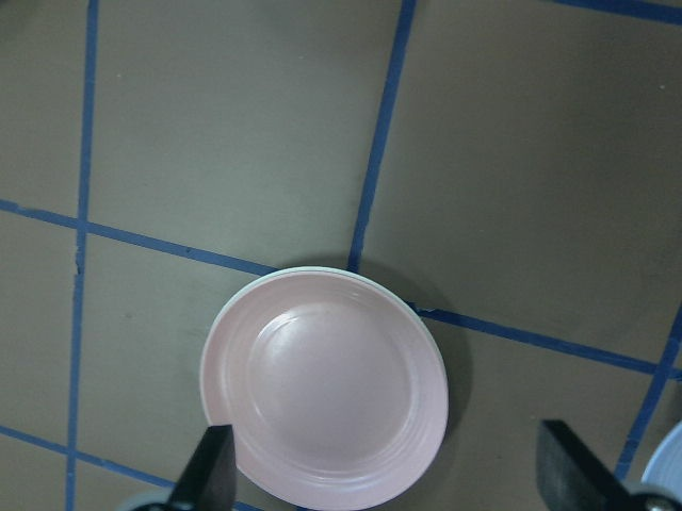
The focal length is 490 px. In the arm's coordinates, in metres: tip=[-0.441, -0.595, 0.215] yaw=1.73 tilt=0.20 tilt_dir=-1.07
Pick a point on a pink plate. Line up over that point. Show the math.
Pink plate: pixel (323, 369)
Spot straight below the gripper: (416, 276)
Error right in the picture ≈ -0.078 m
Error up in the picture ≈ -0.082 m
Picture right, in the arm's axes = (cos(yaw), sin(yaw)) = (cos(1.73), sin(1.73)) = (-0.159, 0.987)
Picture up, in the arm's axes = (-sin(yaw), cos(yaw)) = (-0.987, -0.159)
Move = error right × picture right + error up × picture up = -0.078 × (-0.159, 0.987) + (-0.082) × (-0.987, -0.159) = (0.093, -0.064) m
Target = tip + move = (-0.441, -0.595) + (0.093, -0.064) = (-0.348, -0.659) m
Length of the move = √(0.093² + (-0.064)²) = 0.113 m
Lined up before the move (within 0.02 m)? 0.113 ≥ 0.02, so no
